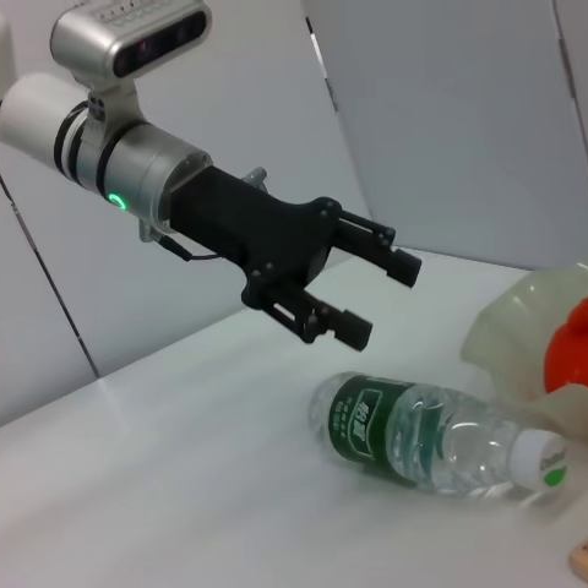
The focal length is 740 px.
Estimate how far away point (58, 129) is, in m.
0.432
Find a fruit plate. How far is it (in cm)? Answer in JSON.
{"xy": [508, 339], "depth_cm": 52.8}
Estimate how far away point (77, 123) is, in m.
0.429
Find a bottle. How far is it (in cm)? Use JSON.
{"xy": [435, 437], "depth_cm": 43.5}
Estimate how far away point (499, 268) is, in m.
0.772
